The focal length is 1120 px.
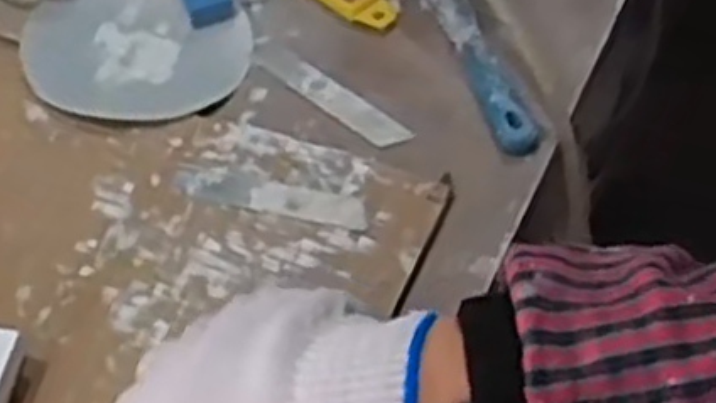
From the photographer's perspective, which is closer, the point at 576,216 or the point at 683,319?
the point at 683,319

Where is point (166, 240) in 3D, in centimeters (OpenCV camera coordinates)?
(-8.9, 1.8, 53.4)

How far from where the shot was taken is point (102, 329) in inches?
20.05

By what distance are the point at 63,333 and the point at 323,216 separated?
12.7 centimetres

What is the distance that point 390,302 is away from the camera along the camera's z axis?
1.674 ft

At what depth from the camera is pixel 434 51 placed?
23.94 inches

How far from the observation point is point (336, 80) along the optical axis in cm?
59.6

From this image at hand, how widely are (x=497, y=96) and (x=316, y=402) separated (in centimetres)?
24.2

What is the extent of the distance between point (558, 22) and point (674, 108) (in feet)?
6.025

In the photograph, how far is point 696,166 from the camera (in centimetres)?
248.3

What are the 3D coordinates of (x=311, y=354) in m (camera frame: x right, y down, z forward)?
(-0.016, 0.053, 0.391)

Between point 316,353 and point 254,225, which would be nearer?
point 316,353

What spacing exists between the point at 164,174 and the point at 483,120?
161 millimetres

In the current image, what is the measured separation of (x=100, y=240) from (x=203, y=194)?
2.05 inches

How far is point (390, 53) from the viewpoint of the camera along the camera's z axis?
61.0 cm

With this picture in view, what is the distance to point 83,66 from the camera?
1.973 ft

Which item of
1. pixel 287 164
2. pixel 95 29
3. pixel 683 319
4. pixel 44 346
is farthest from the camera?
pixel 95 29

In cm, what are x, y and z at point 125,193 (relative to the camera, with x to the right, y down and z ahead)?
(-11.1, -0.4, 55.0)

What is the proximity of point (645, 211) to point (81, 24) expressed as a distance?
2098mm

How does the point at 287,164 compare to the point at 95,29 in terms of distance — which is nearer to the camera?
the point at 287,164

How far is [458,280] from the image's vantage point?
51.8 centimetres

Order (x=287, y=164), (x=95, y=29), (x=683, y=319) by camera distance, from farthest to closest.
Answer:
1. (x=95, y=29)
2. (x=287, y=164)
3. (x=683, y=319)

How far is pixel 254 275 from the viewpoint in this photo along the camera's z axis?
522mm
